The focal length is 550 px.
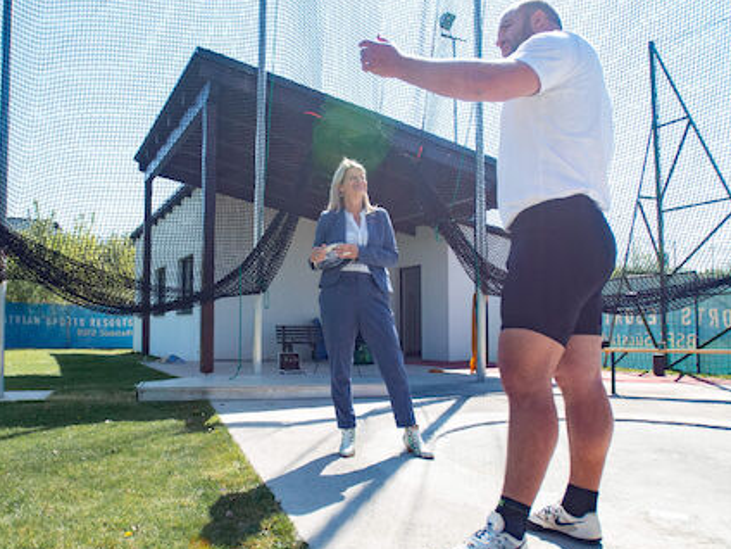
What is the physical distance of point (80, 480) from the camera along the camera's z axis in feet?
7.62

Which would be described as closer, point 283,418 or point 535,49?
point 535,49

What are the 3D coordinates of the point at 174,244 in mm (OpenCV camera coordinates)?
(-2537, -401, 7107)

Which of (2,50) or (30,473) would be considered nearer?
(30,473)

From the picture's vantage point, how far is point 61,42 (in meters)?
4.95

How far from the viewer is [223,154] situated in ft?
27.6

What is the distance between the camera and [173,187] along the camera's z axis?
6445mm

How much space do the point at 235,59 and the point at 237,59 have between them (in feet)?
0.53

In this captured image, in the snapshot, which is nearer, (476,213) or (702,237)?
(702,237)

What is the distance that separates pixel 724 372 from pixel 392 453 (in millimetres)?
8253

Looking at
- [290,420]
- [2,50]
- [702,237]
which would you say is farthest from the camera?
[702,237]

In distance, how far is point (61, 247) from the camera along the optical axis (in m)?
5.03

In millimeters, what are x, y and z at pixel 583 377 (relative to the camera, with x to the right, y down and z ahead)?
(693, 327, 1787)

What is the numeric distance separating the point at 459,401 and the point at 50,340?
19.3 metres

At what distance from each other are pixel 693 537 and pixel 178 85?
6.10 meters

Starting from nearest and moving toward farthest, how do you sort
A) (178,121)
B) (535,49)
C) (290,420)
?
(535,49) → (290,420) → (178,121)

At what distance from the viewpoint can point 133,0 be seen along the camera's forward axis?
5.16 meters

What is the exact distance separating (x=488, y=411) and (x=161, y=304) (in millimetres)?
3524

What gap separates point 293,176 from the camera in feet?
27.1

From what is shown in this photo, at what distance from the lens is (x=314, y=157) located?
7988mm

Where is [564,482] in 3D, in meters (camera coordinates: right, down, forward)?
(0.87, 0.92, 2.47)

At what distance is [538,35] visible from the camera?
5.29 ft

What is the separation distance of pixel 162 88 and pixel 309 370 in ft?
14.6
